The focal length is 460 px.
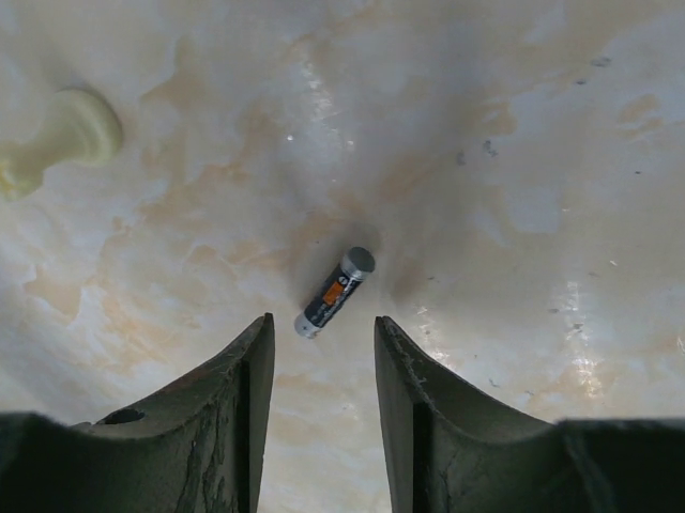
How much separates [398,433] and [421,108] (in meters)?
0.074

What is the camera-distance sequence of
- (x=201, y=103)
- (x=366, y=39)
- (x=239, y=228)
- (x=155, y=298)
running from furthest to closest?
1. (x=155, y=298)
2. (x=239, y=228)
3. (x=201, y=103)
4. (x=366, y=39)

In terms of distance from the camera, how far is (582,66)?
95 millimetres

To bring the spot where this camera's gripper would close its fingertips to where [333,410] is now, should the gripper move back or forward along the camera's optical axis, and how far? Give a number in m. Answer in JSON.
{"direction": "forward", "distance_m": 0.057}

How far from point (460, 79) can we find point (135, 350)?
0.662 ft

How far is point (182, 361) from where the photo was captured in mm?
222

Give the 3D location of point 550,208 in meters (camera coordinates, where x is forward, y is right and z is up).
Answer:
(0.116, 0.052, 0.012)

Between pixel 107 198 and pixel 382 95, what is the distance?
0.111 metres

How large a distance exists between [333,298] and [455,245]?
0.139 ft

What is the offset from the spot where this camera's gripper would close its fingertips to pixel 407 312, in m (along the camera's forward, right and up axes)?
(0.005, 0.027, 0.003)

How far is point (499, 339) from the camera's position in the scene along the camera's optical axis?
0.485 feet

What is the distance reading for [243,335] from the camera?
4.70 inches

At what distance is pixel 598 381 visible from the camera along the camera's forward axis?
145 mm

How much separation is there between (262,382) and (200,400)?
0.132ft

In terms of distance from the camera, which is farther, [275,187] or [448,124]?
[275,187]

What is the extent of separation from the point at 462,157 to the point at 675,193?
48 millimetres

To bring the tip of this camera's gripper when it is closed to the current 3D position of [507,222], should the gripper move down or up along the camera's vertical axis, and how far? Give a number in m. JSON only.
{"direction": "up", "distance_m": 0.030}

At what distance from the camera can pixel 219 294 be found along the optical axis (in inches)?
7.08

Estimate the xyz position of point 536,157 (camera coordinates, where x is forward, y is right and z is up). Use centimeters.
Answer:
(10.9, 4.6, 2.3)

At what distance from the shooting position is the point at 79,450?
0.126 feet

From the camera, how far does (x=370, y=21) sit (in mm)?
102

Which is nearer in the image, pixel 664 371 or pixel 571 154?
pixel 571 154

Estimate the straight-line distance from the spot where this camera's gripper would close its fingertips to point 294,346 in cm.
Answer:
4.2

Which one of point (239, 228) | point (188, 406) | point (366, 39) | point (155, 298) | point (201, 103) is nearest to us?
point (188, 406)

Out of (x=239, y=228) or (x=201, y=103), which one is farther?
(x=239, y=228)

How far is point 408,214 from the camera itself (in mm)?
130

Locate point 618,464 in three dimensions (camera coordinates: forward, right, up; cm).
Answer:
(3.3, 2.0, -1.5)
